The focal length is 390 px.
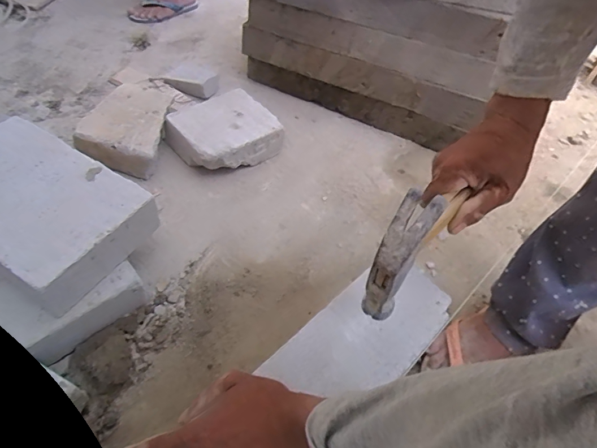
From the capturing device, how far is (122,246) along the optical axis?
54.6 centimetres

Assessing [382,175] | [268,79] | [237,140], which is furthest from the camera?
[268,79]

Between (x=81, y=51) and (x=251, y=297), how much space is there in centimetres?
90.2

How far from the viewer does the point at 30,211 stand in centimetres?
50.6

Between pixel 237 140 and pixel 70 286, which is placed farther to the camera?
pixel 237 140

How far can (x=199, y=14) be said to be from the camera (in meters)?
1.31

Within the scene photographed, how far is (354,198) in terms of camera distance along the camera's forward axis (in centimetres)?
84.0

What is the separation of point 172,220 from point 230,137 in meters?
0.21

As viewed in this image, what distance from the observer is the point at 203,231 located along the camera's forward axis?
2.378 ft

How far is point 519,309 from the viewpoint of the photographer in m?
0.56

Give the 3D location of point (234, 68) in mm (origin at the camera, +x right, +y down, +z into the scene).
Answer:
(-180, -436, 1095)

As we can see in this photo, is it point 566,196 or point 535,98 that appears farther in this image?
point 566,196

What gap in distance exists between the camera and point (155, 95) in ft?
2.82

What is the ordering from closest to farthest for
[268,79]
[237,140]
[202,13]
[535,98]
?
[535,98]
[237,140]
[268,79]
[202,13]

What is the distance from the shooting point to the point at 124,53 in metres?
1.09

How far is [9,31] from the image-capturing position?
106.9cm

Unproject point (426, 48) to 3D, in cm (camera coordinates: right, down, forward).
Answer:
(25.3, -35.0, 81.4)

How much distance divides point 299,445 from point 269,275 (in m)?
0.40

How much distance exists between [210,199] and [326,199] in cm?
23.8

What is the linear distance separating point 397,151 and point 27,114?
87.0 centimetres

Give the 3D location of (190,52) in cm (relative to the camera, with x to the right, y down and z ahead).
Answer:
(-31.2, -49.3, 111.1)

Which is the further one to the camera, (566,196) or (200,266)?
(566,196)

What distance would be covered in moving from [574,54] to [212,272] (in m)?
0.55
